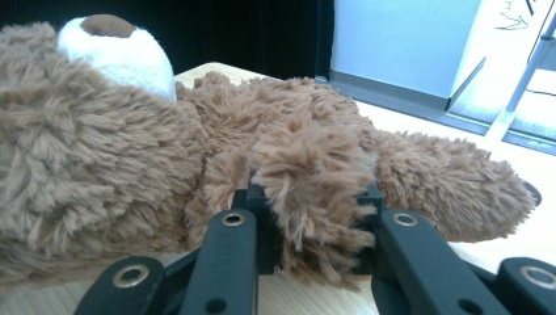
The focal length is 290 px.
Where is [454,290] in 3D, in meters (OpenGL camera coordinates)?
(0.033, -0.025, -0.052)

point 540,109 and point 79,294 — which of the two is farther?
point 540,109

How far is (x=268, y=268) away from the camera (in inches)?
3.41

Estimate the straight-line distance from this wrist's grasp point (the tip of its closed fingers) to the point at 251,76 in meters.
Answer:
0.455

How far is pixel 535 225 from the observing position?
0.242 meters

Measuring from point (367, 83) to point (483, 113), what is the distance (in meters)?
0.646

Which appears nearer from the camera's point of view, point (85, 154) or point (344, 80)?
point (85, 154)

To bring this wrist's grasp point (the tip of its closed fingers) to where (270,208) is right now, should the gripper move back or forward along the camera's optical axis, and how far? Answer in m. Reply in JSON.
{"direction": "back", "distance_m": 0.028}

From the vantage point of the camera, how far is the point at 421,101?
1.649 m

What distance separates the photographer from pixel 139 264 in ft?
0.198

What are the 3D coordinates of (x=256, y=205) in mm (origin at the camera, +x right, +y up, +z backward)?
(-6, -14, -82)

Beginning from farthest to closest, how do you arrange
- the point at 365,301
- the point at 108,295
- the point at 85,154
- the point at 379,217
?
the point at 365,301 → the point at 85,154 → the point at 379,217 → the point at 108,295

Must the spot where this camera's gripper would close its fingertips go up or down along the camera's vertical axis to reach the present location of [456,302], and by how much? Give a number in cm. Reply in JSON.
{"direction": "down", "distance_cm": 1.9}

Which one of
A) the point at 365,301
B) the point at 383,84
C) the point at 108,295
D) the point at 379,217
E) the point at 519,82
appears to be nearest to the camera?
the point at 108,295

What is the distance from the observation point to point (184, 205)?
139mm

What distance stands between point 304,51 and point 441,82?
30.23 inches

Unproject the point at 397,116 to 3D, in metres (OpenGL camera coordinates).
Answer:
(0.167, 0.057, -0.394)

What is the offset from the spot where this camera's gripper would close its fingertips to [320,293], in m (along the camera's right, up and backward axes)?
(0.023, -0.093, -0.094)

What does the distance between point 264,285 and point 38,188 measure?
16.3 cm

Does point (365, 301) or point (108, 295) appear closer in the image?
point (108, 295)

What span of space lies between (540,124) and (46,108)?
1930 millimetres

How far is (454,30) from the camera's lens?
1.396 m

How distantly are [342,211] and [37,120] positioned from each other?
0.341ft

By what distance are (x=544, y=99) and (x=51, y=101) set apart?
7.213 feet

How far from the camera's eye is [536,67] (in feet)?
4.268

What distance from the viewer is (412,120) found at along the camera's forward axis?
384 millimetres

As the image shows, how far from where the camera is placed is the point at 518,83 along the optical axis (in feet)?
4.649
